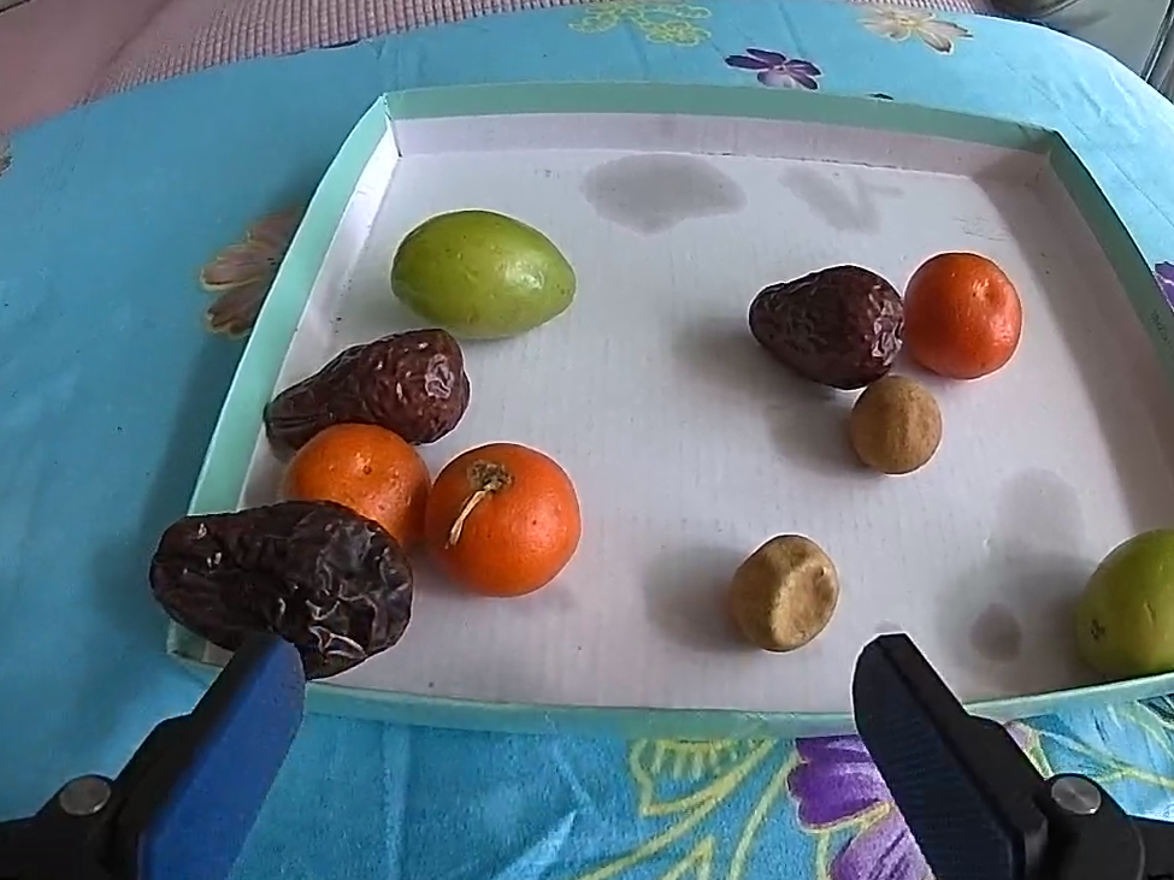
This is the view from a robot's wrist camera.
### Suppose the wrinkled brown date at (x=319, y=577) gets flicked horizontally so it leaves the picture as soon as possible. Does it go right or left?
left

### Which fits the blank to make this false, closer to or farther from: 'the wrinkled brown date is ___ the camera than the green fruit at (x=472, y=272)'?
farther from

### If the camera were level and pointing due south, would the wrinkled brown date be toward the east or west?
east

### Sorting objects by depth in ascending order, with depth measured from the camera, which comes first, the green fruit at (x=472, y=272) or the wrinkled brown date?
the wrinkled brown date

